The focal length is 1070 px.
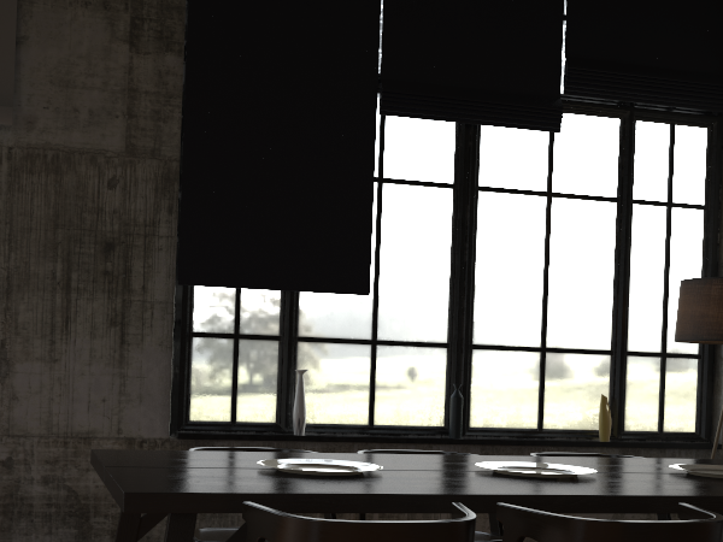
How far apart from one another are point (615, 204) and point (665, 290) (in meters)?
0.70

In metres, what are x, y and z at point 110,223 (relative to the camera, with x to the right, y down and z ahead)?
(-1.48, -0.28, 6.26)

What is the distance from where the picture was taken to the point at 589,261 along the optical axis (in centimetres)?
734

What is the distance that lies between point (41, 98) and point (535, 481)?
144 inches

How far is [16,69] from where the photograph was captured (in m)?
6.15

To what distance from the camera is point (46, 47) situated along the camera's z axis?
6219 millimetres

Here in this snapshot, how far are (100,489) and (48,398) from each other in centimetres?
62

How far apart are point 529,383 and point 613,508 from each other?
10.4 ft

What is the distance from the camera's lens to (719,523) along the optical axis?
11.5 ft

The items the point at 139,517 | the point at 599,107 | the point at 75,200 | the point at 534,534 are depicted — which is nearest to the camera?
the point at 534,534

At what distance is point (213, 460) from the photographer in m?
4.65

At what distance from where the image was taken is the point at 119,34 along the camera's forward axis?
20.9 feet

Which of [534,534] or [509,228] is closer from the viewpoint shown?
[534,534]

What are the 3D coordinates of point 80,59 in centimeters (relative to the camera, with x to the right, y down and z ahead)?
(-164, -123, 627)

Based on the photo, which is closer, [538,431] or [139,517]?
[139,517]

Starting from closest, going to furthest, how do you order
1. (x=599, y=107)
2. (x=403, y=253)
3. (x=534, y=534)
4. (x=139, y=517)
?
(x=534, y=534)
(x=139, y=517)
(x=403, y=253)
(x=599, y=107)

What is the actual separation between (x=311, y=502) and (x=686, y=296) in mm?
3853

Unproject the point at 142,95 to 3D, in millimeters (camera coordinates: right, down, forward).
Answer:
(-1297, -1035, 6374)

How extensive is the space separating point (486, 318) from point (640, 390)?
1244 mm

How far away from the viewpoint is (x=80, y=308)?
616 centimetres

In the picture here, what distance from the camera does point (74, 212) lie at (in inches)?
244

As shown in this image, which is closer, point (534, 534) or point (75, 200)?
point (534, 534)

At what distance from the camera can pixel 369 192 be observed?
22.3 feet
